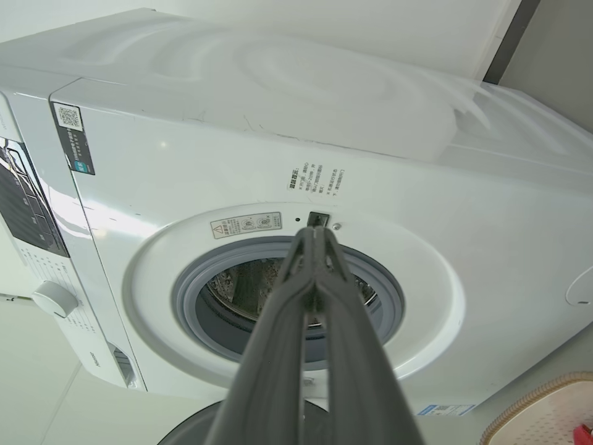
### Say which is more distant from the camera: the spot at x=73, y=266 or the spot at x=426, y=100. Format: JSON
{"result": "spot at x=426, y=100"}

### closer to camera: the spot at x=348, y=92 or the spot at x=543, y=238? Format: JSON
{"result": "spot at x=543, y=238"}

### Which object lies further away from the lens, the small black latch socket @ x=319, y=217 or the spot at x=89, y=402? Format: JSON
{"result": "spot at x=89, y=402"}

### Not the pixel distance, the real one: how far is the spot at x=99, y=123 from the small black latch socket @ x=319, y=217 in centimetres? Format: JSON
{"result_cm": 21.8}

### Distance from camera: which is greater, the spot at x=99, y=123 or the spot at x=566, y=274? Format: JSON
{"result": "spot at x=566, y=274"}

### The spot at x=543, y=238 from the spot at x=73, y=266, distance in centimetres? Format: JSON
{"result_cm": 55.1}

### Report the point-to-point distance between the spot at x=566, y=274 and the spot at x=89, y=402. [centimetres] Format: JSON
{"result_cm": 135.2}

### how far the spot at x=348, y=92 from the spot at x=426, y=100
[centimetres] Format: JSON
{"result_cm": 13.9}

